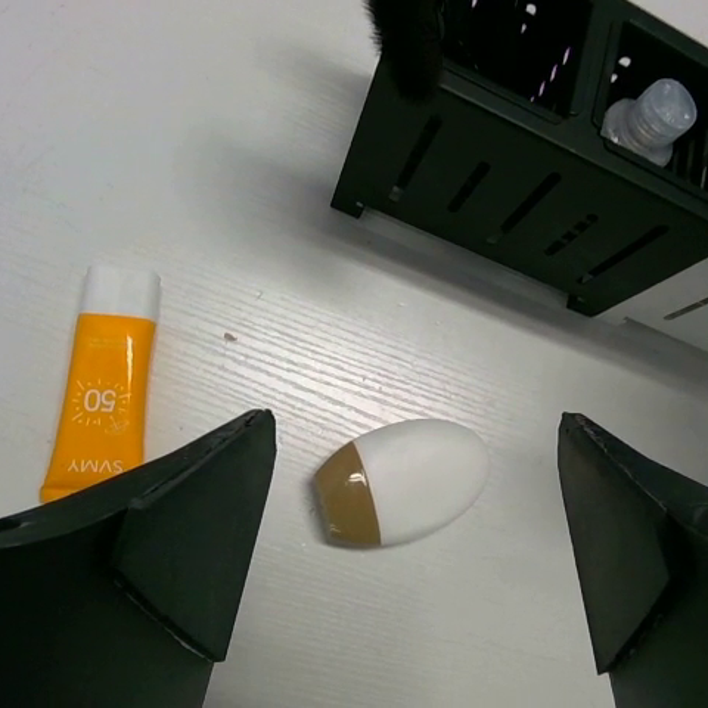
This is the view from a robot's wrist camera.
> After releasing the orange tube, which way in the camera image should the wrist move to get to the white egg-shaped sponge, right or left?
right
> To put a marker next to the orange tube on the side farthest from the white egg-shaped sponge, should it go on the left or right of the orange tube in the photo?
left
